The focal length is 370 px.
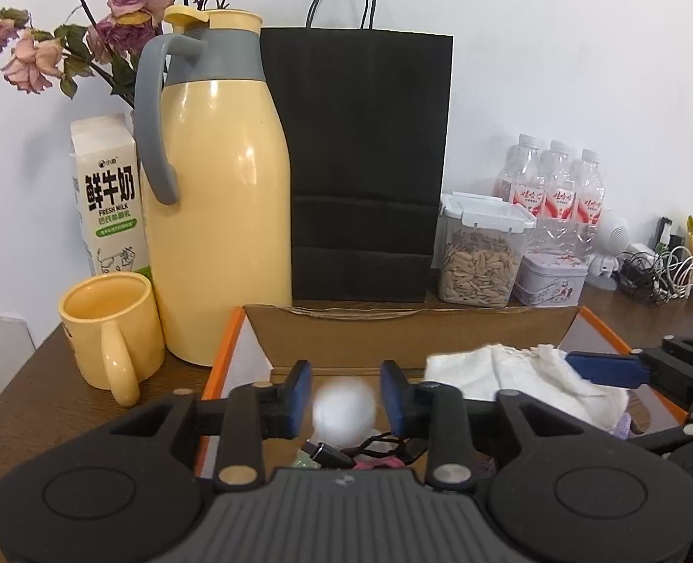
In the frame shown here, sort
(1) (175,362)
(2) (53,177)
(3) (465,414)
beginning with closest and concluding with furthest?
(3) (465,414) < (1) (175,362) < (2) (53,177)

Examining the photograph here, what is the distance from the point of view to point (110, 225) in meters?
0.34

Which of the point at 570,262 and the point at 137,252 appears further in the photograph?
the point at 570,262

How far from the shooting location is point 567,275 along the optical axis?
0.44 metres

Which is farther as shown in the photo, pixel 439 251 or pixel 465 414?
pixel 439 251

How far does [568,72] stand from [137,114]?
0.60 meters

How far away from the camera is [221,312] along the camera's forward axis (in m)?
0.30

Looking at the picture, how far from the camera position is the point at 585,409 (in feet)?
0.50

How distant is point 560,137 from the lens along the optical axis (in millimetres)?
487

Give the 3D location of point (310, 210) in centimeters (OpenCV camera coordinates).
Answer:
(-4.1, -8.2, 41.8)

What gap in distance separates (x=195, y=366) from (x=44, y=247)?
499 mm

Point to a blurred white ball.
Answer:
(344, 410)

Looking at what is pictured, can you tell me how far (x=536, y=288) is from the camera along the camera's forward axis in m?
0.45

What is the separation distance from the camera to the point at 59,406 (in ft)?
0.79

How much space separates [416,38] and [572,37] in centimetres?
33.1

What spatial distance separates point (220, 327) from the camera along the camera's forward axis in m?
0.30

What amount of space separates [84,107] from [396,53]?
1.591 ft

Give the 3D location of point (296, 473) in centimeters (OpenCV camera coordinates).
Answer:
(-0.9, 3.5, 6.0)
